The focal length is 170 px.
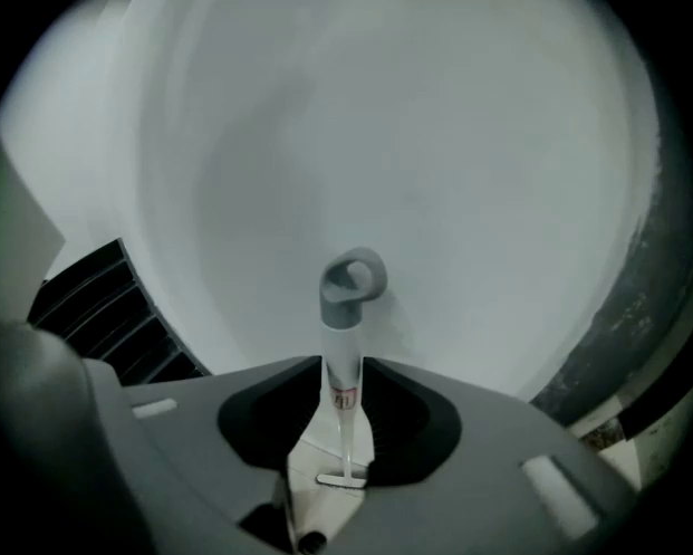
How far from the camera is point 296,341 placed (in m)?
0.122

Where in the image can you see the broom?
[349,295]

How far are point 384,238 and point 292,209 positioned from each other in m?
0.051

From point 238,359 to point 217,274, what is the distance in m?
0.117

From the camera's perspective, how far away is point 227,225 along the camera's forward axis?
0.323 feet

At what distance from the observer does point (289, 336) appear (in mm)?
123

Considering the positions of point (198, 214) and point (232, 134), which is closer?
point (232, 134)

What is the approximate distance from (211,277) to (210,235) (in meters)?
0.041

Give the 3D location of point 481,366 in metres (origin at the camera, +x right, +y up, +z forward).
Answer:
(0.091, -0.060, 0.088)

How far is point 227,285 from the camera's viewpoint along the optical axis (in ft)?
0.409

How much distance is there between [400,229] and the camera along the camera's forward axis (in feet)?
0.248

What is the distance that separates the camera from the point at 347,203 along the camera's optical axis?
0.253 ft

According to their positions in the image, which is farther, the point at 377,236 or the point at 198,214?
the point at 198,214

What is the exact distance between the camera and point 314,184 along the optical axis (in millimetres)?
78

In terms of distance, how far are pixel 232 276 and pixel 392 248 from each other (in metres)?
0.118

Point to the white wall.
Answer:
(456,159)

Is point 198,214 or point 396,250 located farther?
point 198,214

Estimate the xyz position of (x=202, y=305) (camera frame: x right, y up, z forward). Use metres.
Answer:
(-0.161, -0.032, 0.154)

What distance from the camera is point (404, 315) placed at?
0.090m
